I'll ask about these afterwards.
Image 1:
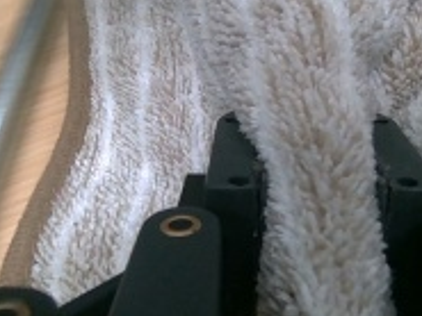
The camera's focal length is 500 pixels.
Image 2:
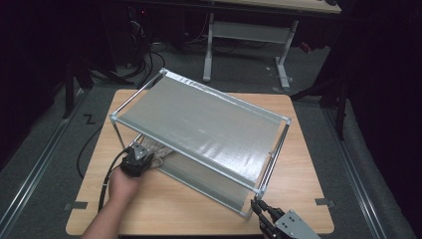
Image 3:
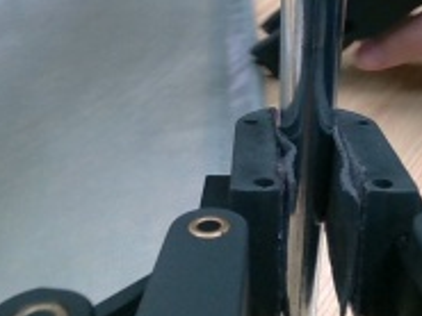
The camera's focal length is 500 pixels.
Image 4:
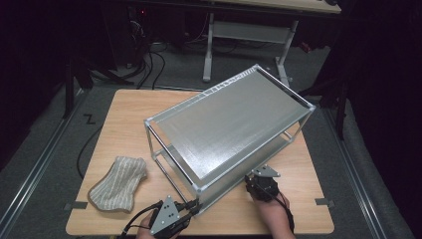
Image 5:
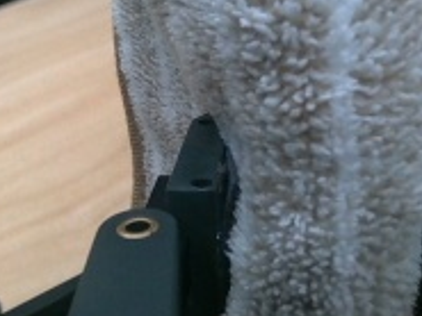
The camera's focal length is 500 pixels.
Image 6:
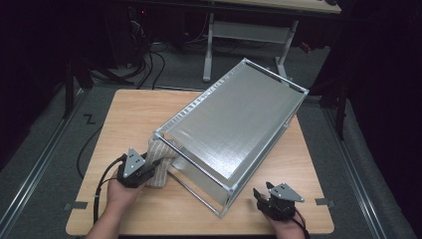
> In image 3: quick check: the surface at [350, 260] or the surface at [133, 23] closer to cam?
The surface at [350, 260].
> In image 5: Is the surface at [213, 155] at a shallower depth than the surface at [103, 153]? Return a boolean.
True
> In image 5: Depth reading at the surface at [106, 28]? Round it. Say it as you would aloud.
Fifteen inches.
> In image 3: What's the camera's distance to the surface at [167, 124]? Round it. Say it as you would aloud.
Eleven inches.
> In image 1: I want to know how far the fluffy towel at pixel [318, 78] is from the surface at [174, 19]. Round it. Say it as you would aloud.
Two inches.
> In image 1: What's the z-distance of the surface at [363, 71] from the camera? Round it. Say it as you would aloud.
Four inches.
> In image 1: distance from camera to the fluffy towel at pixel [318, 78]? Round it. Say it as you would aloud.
Three inches.
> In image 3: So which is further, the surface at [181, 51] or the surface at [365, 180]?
The surface at [181, 51].
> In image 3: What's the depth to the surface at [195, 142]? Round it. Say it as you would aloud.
Eleven inches.
